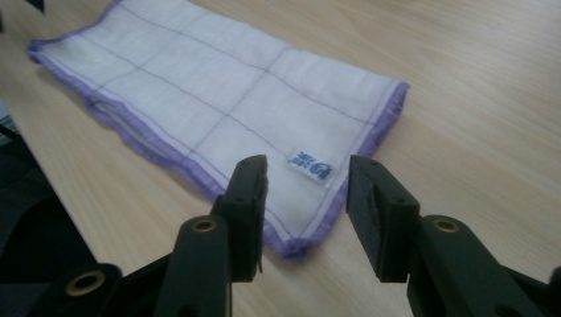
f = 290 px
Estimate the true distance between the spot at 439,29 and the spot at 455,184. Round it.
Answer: 14 centimeters
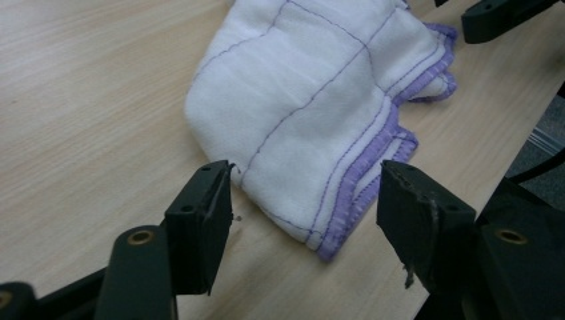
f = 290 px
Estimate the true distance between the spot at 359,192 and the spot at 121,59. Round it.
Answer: 14 centimeters
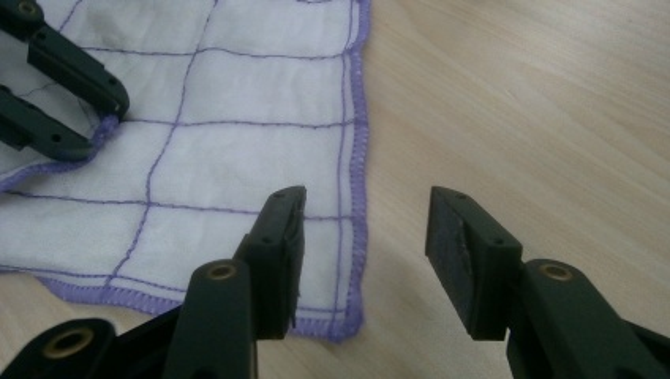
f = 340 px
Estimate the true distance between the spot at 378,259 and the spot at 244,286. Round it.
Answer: 8 centimeters
